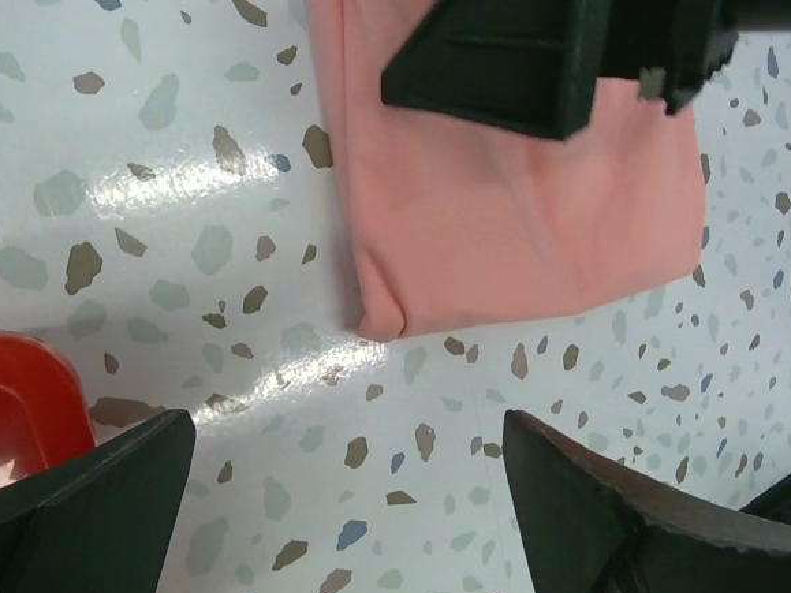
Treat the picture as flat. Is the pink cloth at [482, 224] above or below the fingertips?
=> above
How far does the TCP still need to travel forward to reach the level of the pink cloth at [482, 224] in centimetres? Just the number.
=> 12.2
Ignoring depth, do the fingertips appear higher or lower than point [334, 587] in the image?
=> higher
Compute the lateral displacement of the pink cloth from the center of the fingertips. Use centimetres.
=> 5.9 to the right
